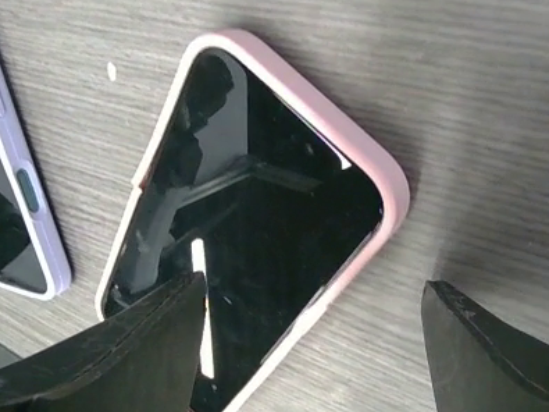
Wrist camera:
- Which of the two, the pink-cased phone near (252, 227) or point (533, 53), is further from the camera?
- For the pink-cased phone near (252, 227) versus point (533, 53), the deeper object is the pink-cased phone near (252, 227).
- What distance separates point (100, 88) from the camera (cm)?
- In this image, the depth of point (100, 88) is roughly 19.6 centimeters.
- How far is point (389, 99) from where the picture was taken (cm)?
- The range from the camera to point (389, 99) is 13.5 centimeters.
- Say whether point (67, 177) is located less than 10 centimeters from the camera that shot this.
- No.
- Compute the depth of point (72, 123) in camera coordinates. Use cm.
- In this image, the depth of point (72, 123) is roughly 21.3 centimeters.
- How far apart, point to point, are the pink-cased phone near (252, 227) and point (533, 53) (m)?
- Point (533, 53) lies at a distance from the pink-cased phone near (252, 227) of about 0.090 meters.
